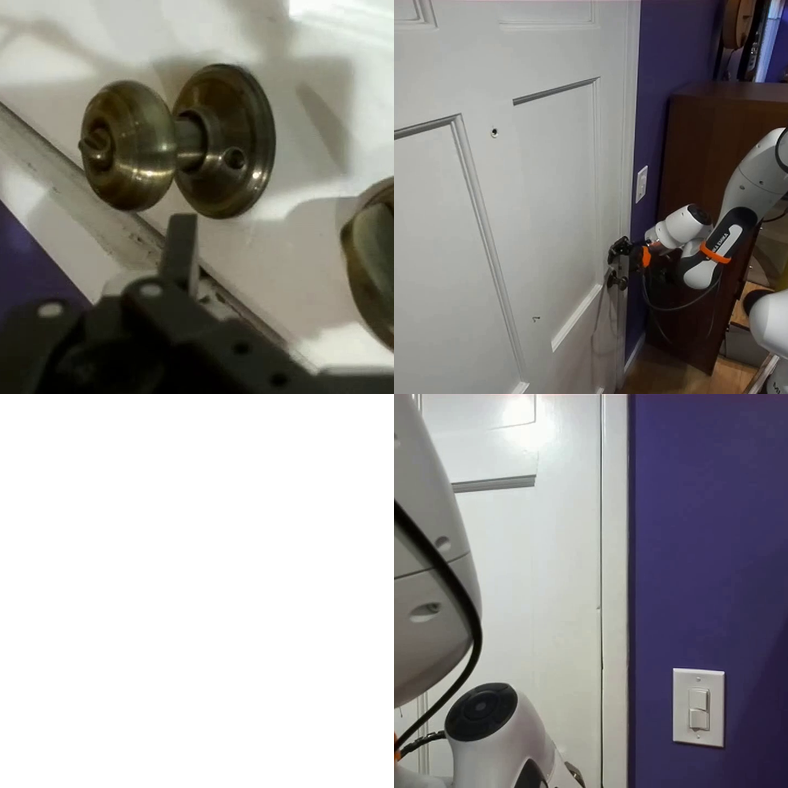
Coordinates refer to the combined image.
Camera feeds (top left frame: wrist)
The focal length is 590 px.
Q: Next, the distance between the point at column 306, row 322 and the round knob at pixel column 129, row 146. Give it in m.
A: 0.096 meters
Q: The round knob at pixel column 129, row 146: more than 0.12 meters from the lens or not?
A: yes
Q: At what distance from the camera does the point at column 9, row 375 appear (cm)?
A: 9.7 centimeters
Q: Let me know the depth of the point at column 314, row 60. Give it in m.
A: 0.219 meters
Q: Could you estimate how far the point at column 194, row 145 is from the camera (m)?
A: 0.239 meters
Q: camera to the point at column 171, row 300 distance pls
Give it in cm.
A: 11.7 centimeters
